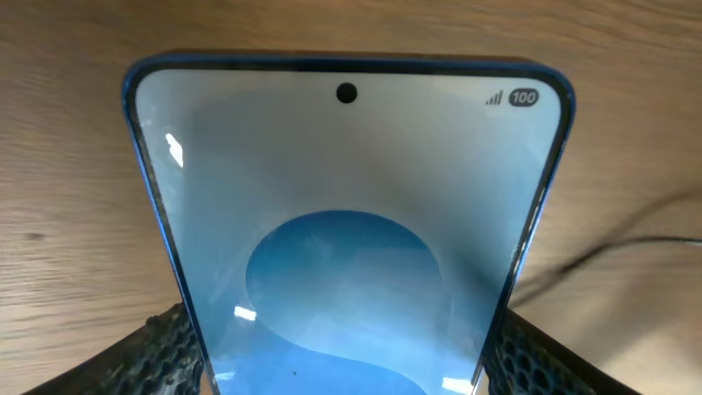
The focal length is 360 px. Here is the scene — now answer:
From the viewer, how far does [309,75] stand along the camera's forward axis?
60mm

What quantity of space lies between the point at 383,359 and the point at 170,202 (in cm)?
6.3

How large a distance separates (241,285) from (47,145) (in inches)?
4.77

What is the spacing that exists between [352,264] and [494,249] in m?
0.031

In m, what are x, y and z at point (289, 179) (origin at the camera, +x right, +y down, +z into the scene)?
(-0.012, -0.004, 0.069)

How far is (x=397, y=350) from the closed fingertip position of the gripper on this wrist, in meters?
0.015

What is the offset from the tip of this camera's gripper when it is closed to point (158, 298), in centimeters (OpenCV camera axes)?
(-10.1, 1.9, 9.0)

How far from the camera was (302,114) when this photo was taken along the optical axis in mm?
63

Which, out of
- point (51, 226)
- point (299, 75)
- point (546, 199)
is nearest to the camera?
point (299, 75)

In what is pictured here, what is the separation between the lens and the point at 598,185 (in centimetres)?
22.5

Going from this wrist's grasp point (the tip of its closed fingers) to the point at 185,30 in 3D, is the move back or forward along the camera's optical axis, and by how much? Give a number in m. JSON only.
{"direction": "forward", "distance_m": 0.038}

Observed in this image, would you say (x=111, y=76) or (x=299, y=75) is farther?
(x=111, y=76)

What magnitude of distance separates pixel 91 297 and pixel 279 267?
0.508ft

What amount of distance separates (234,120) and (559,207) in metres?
0.225

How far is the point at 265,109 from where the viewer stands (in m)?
0.063

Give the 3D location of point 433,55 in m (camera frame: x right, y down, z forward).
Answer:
(0.037, -0.064, 0.160)

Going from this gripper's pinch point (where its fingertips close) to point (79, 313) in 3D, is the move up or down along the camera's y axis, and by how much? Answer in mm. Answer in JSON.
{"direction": "down", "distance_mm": 25}

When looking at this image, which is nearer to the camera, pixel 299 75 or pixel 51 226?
pixel 299 75

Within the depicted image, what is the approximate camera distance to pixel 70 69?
0.429 ft

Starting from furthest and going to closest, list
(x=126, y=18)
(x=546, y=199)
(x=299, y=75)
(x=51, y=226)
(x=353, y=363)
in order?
(x=546, y=199)
(x=51, y=226)
(x=126, y=18)
(x=353, y=363)
(x=299, y=75)

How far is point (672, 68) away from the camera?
0.646 feet

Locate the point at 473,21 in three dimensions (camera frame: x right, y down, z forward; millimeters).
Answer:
(54, -79, 159)

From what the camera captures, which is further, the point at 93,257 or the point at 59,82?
the point at 93,257

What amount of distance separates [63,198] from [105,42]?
70mm

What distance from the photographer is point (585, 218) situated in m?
0.237

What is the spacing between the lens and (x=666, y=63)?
0.636 feet

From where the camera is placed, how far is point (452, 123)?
6.4cm
